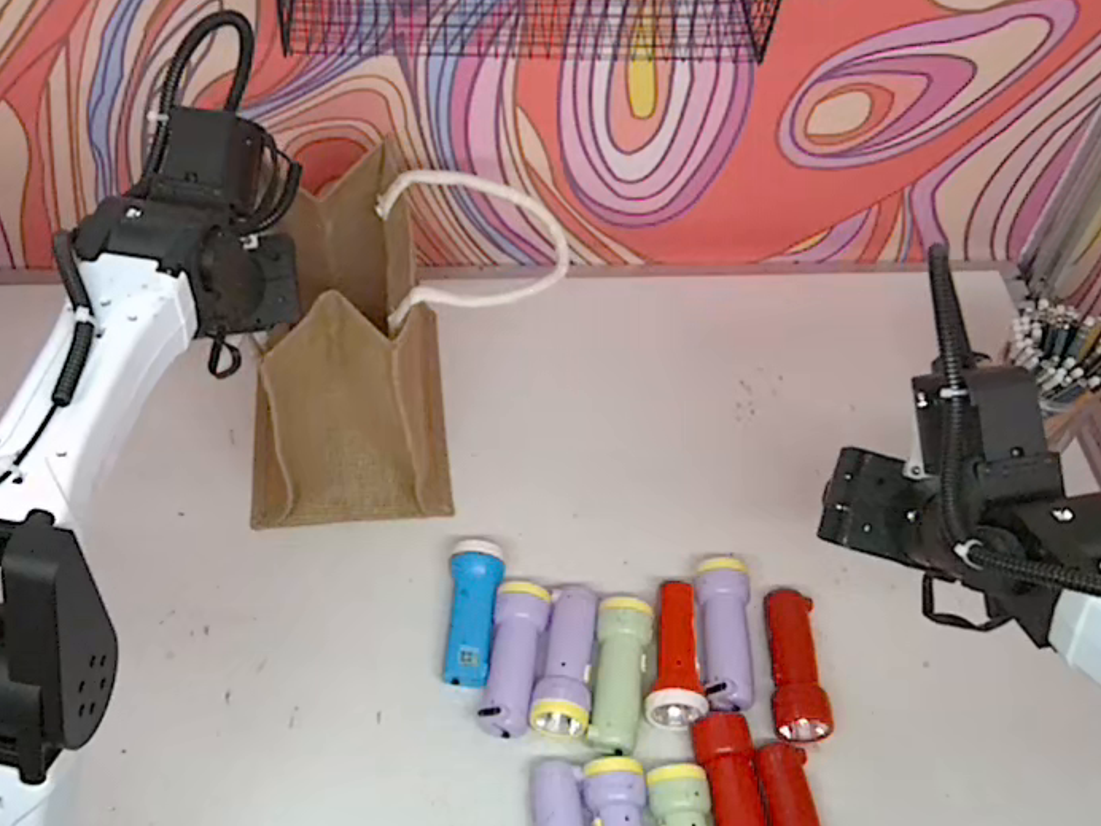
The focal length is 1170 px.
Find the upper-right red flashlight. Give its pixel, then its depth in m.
(804, 715), 0.891 m
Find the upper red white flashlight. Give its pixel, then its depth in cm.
(676, 701), 89.7 cm
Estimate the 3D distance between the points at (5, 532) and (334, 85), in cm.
67.5
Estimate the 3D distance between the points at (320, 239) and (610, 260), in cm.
37.5
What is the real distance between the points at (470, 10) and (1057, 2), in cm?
52.0
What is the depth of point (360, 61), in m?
1.080
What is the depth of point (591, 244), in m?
1.253
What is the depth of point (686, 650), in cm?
92.6
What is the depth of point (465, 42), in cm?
107.5
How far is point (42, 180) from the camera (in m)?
1.172
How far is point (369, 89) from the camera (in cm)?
110.2
